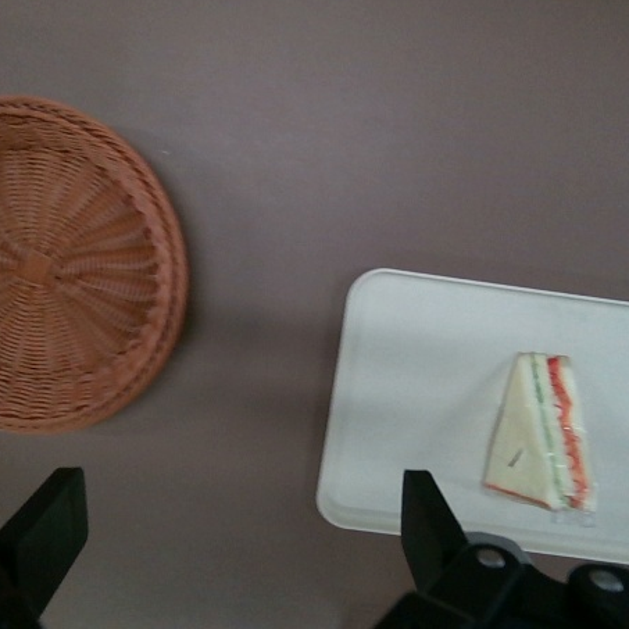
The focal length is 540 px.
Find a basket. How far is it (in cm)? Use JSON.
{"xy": [21, 253], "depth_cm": 50.1}
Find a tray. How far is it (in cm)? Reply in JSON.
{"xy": [431, 343], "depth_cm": 51.8}
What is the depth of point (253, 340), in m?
0.523
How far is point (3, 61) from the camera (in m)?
0.487
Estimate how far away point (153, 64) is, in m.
0.485
